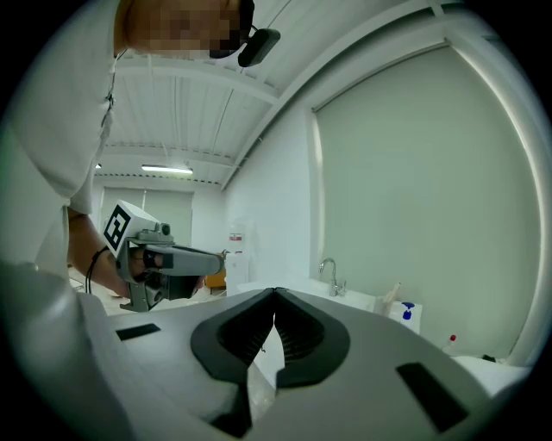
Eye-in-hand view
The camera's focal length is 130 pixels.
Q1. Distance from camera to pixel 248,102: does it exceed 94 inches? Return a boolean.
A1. False

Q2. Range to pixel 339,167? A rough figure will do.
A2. 40 inches.

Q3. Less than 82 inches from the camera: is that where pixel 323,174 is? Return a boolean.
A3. True

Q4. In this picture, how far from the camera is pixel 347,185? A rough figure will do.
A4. 38 inches.

